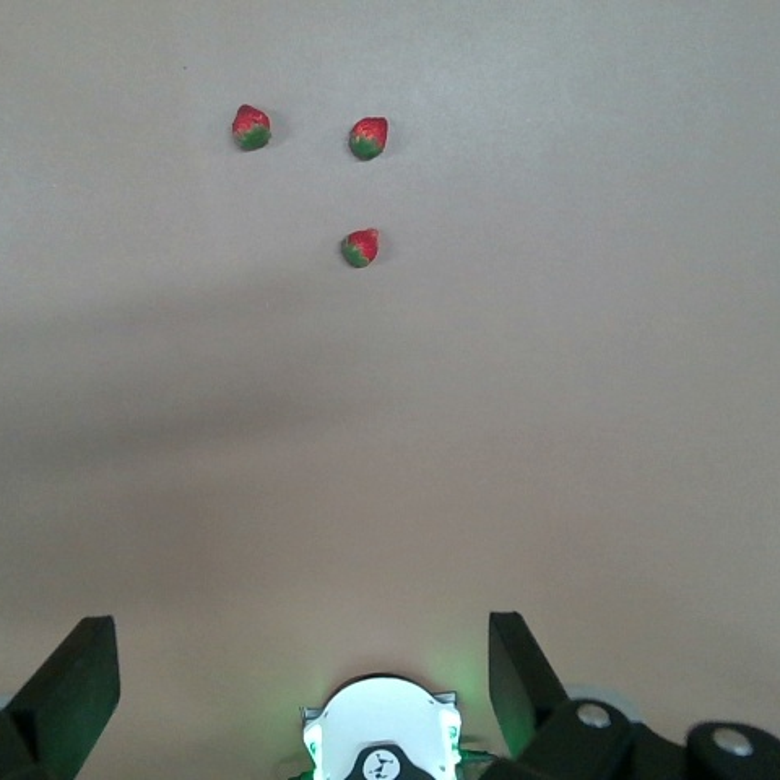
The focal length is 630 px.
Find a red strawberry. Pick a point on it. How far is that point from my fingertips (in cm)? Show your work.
Where the fingertips would meet: pixel (303, 621), depth ≈ 16.4 cm
Red strawberry: pixel (252, 134), depth ≈ 54.0 cm
Forward = object depth - fingertip depth = 54.0 - 16.4 = 37.6 cm
Right of the fingertips ≈ -6.9 cm
Down from the fingertips ≈ -28.2 cm
Total distance = √(forward² + right² + down²) = √(37.6² + (-6.9)² + (-28.2)²) = 47.5 cm
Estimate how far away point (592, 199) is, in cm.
57.5
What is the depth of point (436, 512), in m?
0.682
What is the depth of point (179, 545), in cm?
69.3
